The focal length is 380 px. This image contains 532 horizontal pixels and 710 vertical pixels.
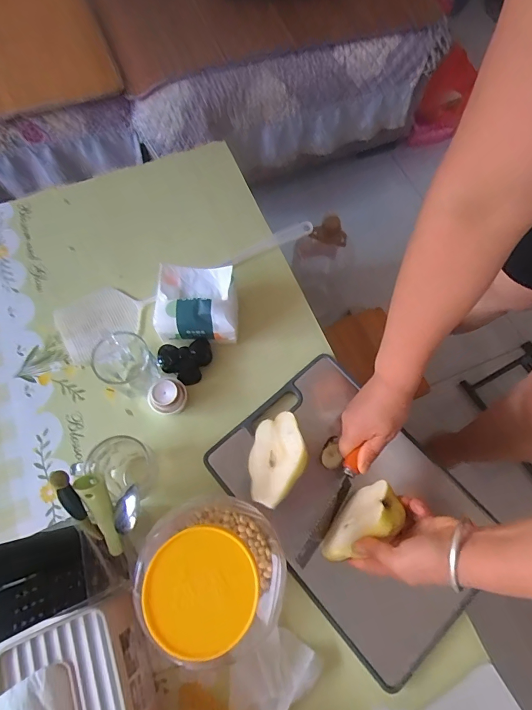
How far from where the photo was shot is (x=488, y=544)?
336 millimetres

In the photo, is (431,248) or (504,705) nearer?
(431,248)

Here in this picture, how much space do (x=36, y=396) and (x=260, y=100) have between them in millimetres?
907

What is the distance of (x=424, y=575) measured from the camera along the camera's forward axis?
355 mm

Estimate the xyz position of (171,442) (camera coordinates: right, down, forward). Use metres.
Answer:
(-0.135, 0.125, 0.541)

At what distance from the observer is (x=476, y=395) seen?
1042mm

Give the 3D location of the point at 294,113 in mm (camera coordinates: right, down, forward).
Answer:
(79, -671, 1056)

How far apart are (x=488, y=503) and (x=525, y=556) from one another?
2.878 feet

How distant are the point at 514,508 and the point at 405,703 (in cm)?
75.6

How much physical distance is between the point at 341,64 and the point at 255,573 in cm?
119.8

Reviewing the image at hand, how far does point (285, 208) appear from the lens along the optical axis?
135.7 cm

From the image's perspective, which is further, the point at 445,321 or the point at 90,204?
the point at 90,204

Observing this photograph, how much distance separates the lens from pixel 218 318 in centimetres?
54.8

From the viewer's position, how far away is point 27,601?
1.241ft

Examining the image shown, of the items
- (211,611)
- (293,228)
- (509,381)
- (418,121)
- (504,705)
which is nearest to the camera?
(211,611)

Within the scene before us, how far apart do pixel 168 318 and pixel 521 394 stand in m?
0.580

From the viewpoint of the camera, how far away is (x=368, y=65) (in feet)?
3.416

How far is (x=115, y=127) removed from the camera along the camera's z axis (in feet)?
3.205

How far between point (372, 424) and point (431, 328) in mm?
134

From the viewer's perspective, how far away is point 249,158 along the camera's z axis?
112.3 cm

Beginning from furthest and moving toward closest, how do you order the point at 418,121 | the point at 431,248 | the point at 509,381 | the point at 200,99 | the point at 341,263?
the point at 418,121 → the point at 341,263 → the point at 509,381 → the point at 200,99 → the point at 431,248

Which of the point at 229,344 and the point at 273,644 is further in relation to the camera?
the point at 229,344

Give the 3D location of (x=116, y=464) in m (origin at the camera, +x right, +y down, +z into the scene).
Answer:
(-0.203, 0.150, 0.517)
